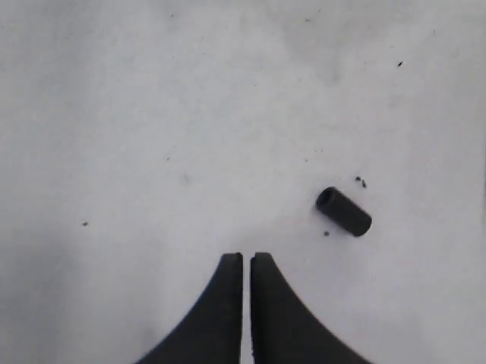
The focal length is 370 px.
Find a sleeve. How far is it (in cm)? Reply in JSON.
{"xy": [345, 211], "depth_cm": 25.0}
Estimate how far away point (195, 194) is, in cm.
23.1
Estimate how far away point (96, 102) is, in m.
0.214
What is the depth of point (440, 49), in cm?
27.6
